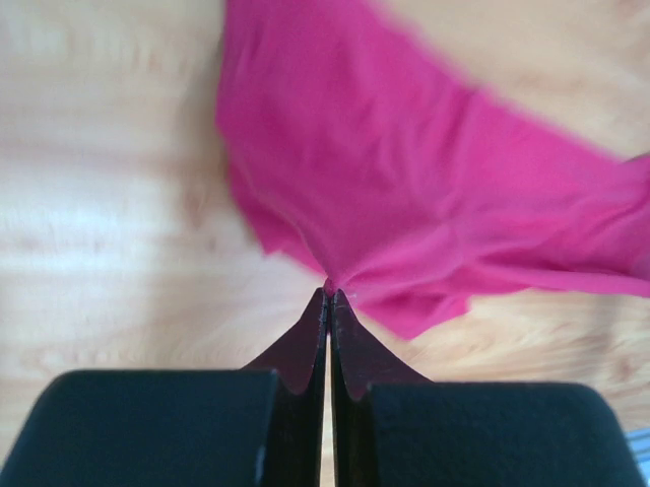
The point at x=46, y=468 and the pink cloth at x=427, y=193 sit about 34 cm from each other.
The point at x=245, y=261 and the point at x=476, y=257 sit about 23 cm from each other.
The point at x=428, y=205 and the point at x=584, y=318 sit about 32 cm from each other.
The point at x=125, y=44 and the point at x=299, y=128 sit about 12 cm from each other.
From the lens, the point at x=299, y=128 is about 30 cm away.
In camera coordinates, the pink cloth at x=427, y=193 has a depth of 35 cm.
